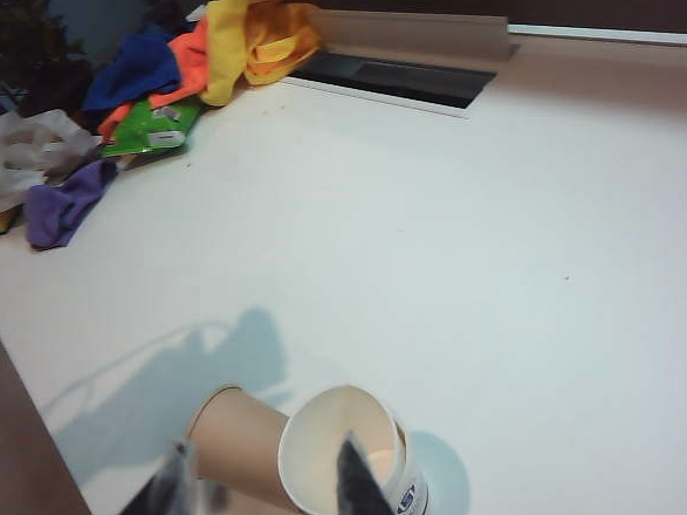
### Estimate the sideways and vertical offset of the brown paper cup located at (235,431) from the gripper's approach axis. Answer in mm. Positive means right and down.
-57, 246

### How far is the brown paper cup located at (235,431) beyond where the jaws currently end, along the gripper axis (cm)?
19.7

